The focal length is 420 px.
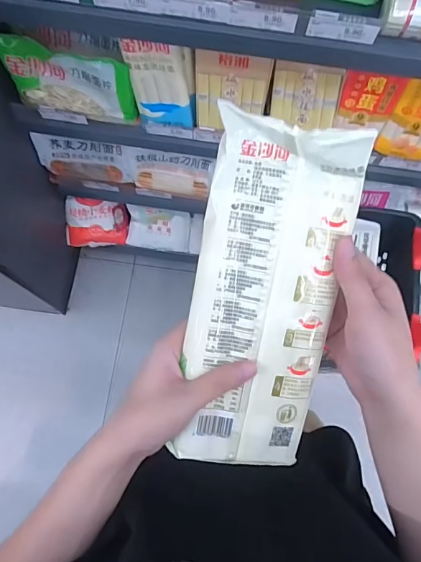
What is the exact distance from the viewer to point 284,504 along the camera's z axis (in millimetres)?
342

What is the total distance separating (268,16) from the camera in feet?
2.005

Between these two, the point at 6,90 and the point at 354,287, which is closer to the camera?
the point at 354,287

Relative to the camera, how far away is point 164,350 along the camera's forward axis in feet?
1.113

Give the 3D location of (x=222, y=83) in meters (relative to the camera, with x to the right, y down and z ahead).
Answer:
(0.023, -0.376, 0.795)

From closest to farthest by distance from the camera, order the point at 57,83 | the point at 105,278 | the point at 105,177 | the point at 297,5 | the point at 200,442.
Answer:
the point at 200,442
the point at 297,5
the point at 57,83
the point at 105,177
the point at 105,278

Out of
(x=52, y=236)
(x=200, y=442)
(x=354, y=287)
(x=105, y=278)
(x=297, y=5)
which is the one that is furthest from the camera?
(x=105, y=278)

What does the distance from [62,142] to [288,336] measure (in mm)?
975

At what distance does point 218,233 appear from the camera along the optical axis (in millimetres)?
313

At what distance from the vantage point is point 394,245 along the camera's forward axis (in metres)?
1.073

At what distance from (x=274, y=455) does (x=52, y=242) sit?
123.2 centimetres

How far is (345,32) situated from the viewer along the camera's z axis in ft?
2.007

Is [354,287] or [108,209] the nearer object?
[354,287]

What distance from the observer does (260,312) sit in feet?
1.061

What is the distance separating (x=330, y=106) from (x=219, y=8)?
32.8 cm

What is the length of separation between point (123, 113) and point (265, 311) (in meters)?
0.707

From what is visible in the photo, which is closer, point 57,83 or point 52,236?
point 57,83

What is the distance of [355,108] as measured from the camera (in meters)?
0.835

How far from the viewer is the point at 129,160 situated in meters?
1.113

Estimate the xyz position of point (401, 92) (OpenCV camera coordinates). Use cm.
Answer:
(36.4, -35.8, 79.1)

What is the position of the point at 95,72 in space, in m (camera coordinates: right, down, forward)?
(-0.221, -0.398, 0.798)

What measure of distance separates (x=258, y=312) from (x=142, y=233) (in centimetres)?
115.3

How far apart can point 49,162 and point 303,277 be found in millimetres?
1030
